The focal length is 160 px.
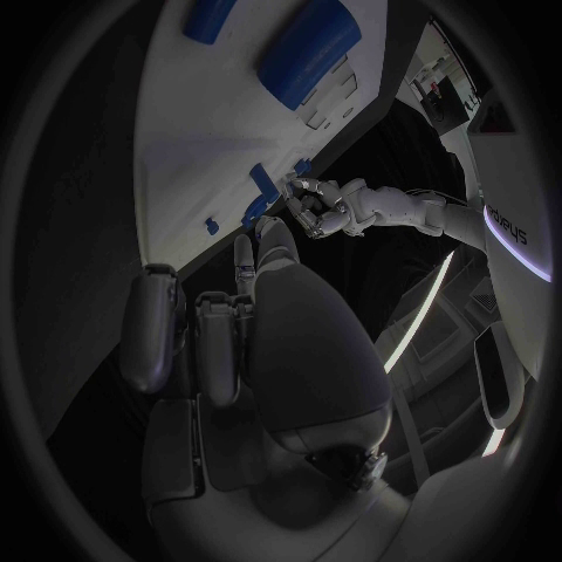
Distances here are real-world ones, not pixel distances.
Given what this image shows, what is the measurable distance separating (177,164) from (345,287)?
1.126 m

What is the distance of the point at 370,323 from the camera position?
1206mm

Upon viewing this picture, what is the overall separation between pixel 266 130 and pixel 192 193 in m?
0.089

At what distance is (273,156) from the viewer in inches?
6.55

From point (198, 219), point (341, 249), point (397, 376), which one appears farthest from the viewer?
point (397, 376)

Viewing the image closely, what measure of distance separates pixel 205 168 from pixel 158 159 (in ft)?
0.127

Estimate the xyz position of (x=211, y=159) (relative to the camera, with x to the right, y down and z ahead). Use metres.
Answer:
(-0.048, -0.069, 0.097)

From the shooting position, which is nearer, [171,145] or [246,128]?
[171,145]

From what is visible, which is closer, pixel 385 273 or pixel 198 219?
pixel 198 219

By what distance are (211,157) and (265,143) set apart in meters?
0.076

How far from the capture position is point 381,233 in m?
1.014

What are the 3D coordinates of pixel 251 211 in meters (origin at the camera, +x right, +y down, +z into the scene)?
(-0.053, -0.108, 0.305)

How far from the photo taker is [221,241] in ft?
1.274

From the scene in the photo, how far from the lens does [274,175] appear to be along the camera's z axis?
256mm

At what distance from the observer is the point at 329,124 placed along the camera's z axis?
20.3 cm

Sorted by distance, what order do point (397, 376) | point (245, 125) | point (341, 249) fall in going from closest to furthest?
point (245, 125) → point (341, 249) → point (397, 376)

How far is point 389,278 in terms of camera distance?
113.7 cm

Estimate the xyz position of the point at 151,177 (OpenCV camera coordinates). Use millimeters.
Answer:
(-70, -45, 64)

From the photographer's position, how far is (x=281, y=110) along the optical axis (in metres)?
0.120

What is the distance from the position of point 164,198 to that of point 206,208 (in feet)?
0.215

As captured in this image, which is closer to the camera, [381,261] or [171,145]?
[171,145]

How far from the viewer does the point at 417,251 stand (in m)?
1.094

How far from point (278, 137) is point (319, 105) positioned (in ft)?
0.189
